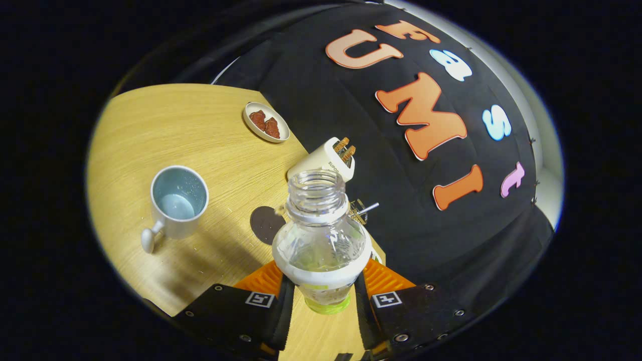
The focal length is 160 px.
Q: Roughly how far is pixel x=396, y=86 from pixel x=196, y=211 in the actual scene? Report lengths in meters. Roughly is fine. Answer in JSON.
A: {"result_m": 0.76}
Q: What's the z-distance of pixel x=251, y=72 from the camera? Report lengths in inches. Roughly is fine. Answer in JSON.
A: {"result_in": 24}
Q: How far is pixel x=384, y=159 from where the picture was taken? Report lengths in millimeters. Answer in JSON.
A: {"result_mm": 626}
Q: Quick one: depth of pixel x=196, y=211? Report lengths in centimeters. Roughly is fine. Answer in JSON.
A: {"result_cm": 21}
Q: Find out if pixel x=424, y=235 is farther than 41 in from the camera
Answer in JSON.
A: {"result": false}
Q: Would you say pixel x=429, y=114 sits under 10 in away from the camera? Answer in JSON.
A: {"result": false}
